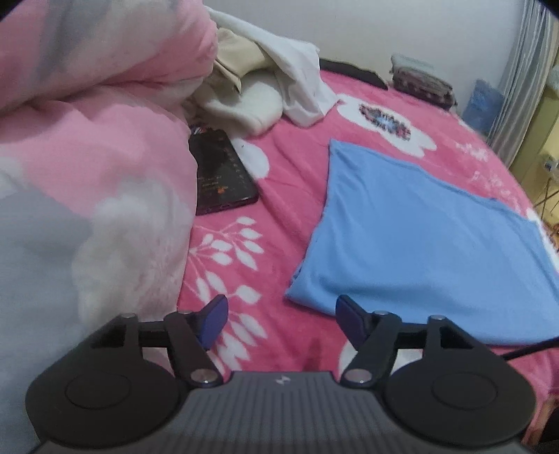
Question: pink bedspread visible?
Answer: Yep

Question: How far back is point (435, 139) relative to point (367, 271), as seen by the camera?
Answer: 0.299 m

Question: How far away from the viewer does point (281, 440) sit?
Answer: 0.041 m

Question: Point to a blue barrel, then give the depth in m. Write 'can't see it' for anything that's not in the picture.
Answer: can't see it

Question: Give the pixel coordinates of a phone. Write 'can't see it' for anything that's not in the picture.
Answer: (224, 175)

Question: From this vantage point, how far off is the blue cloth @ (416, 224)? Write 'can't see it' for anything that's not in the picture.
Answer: 0.287 m

